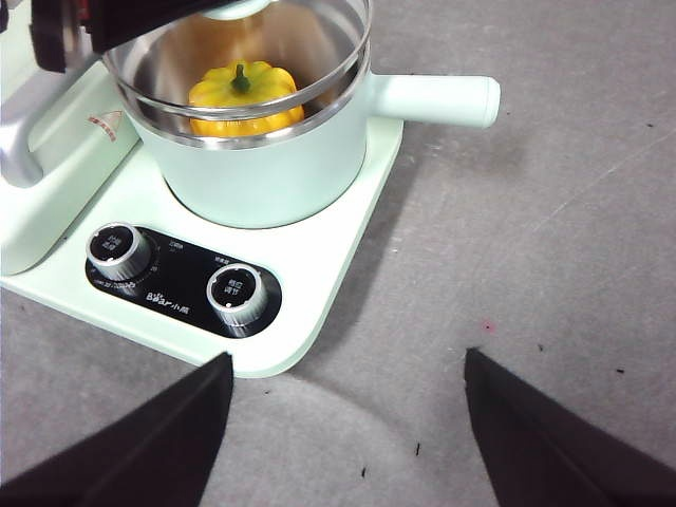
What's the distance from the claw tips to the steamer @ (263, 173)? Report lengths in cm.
I'd put it at 18 centimetres.
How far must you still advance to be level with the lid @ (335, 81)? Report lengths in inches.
Still 7 inches.
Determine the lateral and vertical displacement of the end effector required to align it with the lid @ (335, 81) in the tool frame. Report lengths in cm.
The gripper should go 1 centimetre to the left and 6 centimetres up.
